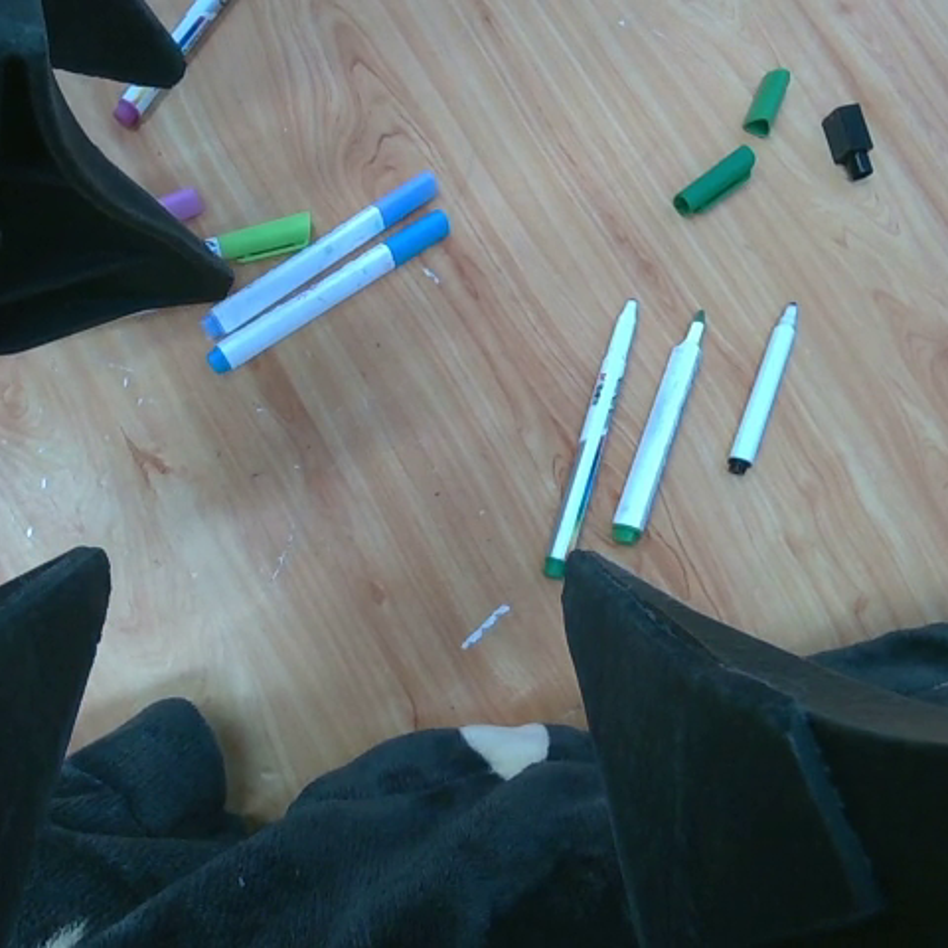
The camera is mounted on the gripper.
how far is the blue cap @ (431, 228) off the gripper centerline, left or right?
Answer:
The left-right offset of the blue cap @ (431, 228) with respect to the end effector is 3.6 centimeters to the right.
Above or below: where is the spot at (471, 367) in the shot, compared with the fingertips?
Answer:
The spot at (471, 367) appears above the fingertips in the shot.
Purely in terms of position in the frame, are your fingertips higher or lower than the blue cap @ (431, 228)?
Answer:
The fingertips are lower in the frame.
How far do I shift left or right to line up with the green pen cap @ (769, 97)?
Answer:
With respect to the gripper tips, the lateral displacement of the green pen cap @ (769, 97) is 19.7 centimeters to the right.
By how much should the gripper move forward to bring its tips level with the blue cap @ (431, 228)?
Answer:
In the gripper's forward direction, the gap from the tips to the blue cap @ (431, 228) measures 22.0 centimeters.
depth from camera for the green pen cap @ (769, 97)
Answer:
The green pen cap @ (769, 97) has a depth from the camera of 35.9 centimeters.
